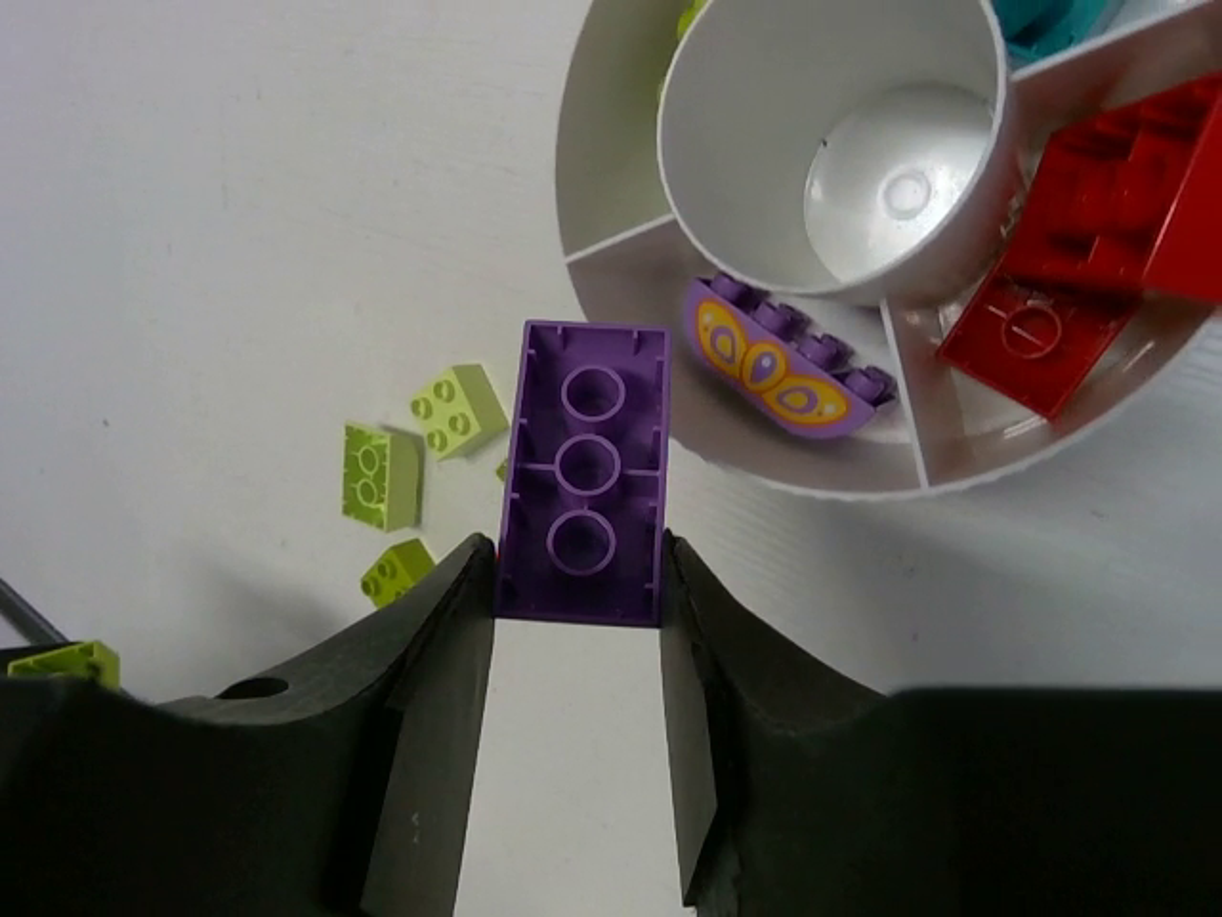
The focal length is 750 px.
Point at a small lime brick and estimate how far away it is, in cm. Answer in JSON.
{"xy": [461, 411], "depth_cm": 32.0}
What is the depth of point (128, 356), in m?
0.491
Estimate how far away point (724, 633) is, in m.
0.095
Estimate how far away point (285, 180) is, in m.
0.383
